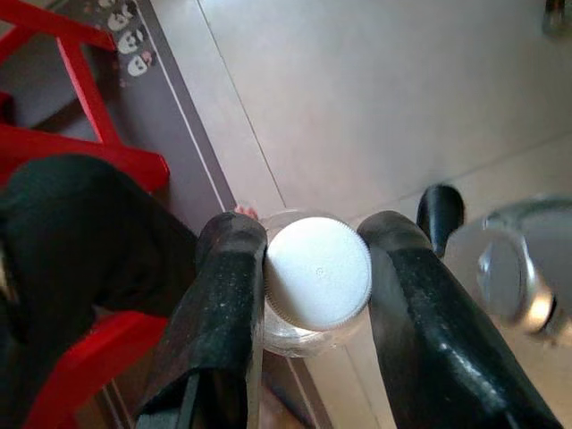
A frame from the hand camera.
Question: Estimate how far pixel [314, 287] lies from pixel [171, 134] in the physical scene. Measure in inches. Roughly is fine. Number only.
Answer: 28

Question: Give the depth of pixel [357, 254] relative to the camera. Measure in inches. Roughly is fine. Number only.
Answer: 3

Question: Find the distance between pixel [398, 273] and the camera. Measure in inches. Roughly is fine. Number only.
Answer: 3

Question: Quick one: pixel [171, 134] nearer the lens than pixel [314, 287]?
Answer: No

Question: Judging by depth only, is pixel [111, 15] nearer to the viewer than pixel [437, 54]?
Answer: No

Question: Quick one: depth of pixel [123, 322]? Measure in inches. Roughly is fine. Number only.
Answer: 22

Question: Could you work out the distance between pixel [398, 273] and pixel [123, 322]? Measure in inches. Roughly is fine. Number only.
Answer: 23

